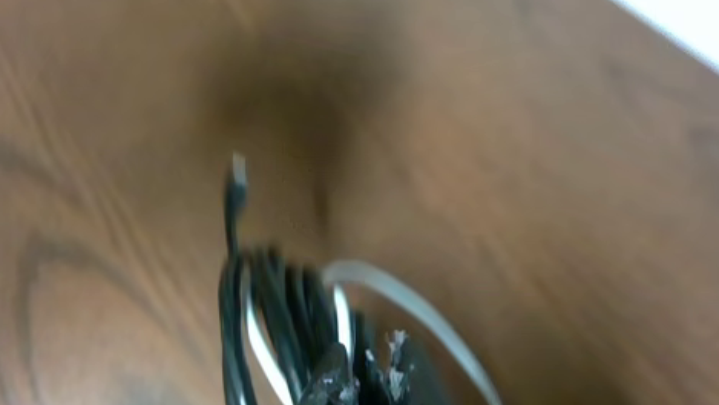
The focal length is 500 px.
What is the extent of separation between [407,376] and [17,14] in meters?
0.45

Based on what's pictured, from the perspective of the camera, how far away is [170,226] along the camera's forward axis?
0.32 m

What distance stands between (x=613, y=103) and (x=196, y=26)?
366 mm

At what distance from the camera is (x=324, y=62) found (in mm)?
414

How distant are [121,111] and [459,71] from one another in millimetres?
272

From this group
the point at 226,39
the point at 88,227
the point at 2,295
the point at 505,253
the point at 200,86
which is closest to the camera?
the point at 2,295

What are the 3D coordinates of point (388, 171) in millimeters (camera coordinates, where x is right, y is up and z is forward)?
(21, 23, 366)

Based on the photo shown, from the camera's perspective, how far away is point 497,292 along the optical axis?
0.33 metres

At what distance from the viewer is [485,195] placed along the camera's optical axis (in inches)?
14.46

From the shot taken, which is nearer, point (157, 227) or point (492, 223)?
point (157, 227)

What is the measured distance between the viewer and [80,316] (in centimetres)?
28.1

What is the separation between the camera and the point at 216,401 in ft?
0.88

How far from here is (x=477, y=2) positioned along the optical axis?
1.598 ft

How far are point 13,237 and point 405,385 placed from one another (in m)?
0.31

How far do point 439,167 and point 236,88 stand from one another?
167 millimetres

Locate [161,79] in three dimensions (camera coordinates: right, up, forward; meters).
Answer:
(-0.151, 0.094, 0.380)

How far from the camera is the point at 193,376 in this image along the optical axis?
273 mm

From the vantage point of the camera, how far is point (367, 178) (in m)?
0.36

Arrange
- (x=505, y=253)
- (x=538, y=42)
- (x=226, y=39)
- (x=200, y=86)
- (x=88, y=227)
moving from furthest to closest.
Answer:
1. (x=538, y=42)
2. (x=226, y=39)
3. (x=200, y=86)
4. (x=505, y=253)
5. (x=88, y=227)

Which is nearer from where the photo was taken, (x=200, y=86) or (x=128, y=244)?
(x=128, y=244)

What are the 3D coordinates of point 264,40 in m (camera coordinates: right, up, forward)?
(-0.079, 0.135, 0.417)

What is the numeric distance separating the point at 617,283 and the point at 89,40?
434 millimetres
